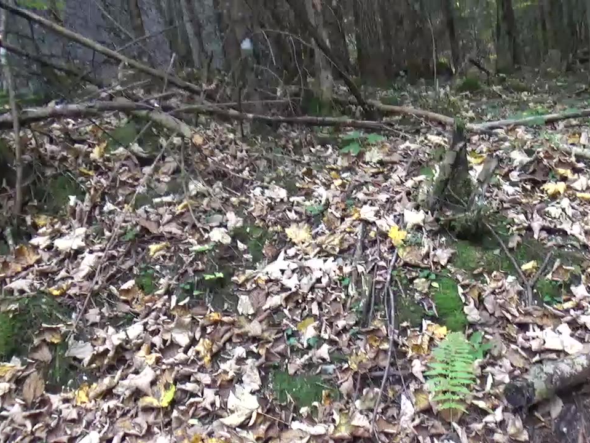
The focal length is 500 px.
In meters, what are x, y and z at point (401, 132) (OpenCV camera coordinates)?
(1.46, -1.22, 6.85)

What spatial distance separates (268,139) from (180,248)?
247cm

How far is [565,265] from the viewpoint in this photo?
4116 mm

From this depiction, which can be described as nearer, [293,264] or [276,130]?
[293,264]

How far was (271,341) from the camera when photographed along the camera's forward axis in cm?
383

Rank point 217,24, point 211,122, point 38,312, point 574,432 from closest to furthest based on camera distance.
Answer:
point 574,432 < point 38,312 < point 211,122 < point 217,24

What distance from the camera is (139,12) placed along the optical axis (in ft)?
32.8

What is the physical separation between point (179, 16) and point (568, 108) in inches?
404

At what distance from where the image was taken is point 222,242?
14.8 feet

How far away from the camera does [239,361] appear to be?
371 cm

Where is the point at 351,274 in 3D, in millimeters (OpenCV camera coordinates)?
(479, 442, 4208)

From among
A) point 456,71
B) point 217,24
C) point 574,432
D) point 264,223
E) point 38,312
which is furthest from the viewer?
point 456,71

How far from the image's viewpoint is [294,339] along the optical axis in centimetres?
384

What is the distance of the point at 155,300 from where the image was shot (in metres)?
4.12

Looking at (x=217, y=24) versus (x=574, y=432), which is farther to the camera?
(x=217, y=24)

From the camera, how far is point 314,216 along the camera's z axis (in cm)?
494

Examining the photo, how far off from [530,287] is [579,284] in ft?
1.31

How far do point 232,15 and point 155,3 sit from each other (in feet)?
30.3

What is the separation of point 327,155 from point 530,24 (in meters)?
18.6

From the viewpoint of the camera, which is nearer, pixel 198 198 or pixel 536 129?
pixel 198 198

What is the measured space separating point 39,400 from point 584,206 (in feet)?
15.8

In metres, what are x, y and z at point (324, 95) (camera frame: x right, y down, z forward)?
(0.43, -1.84, 7.32)

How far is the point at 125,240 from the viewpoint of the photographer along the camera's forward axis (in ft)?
14.9
